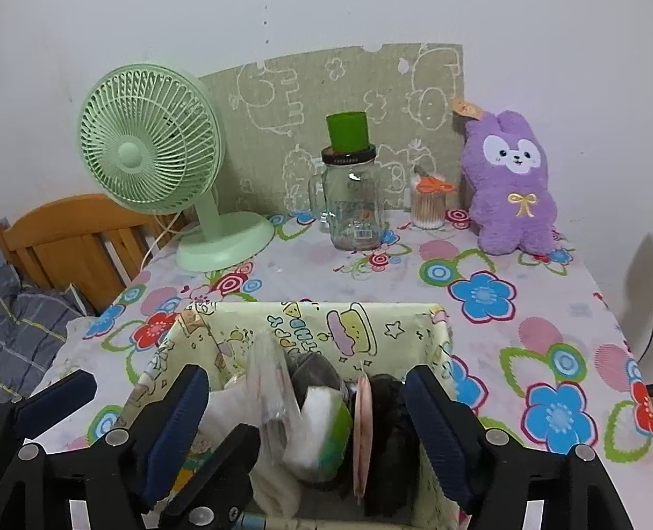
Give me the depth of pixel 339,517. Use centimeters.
17.9
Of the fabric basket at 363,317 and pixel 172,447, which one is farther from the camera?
fabric basket at 363,317
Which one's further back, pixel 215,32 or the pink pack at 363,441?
pixel 215,32
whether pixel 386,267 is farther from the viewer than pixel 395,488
yes
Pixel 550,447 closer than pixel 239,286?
yes
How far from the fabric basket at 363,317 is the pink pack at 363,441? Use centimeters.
8.4
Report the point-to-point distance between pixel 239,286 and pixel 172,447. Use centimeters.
37.1
